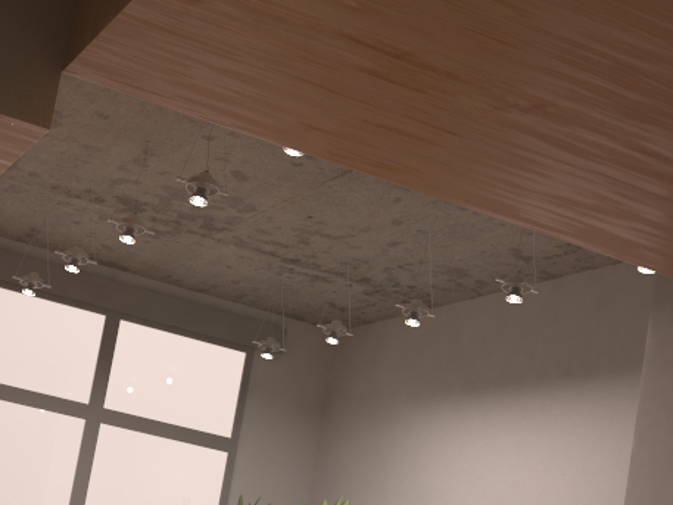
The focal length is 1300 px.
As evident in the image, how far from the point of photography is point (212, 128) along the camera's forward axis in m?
5.72

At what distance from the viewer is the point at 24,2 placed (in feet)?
12.2

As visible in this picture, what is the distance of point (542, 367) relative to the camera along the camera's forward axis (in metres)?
6.96

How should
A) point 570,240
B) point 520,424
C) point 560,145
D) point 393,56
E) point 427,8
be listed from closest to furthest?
point 427,8
point 393,56
point 560,145
point 570,240
point 520,424

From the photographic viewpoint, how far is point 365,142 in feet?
12.9

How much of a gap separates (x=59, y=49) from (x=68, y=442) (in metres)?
4.72

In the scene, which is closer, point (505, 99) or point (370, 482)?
point (505, 99)

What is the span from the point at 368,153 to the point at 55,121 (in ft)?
7.80

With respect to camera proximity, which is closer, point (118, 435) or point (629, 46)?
point (629, 46)

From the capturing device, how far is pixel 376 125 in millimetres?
3787

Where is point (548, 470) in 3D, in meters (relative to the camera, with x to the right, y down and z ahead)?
(1.08, 1.11, 6.66)

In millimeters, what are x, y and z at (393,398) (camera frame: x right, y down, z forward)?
(361, 914, 8199)

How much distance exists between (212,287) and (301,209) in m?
2.00

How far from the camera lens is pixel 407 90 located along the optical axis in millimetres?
3524

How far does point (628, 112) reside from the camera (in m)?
3.46

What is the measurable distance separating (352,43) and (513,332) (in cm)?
420

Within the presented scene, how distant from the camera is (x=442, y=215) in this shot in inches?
251

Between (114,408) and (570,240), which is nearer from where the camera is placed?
(570,240)

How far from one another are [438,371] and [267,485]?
1.59 metres

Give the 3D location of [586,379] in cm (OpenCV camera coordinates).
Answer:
(124, 64, 662)

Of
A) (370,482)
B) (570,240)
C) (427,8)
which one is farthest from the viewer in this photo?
(370,482)

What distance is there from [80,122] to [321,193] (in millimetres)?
1205

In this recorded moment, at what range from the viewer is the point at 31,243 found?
26.6ft
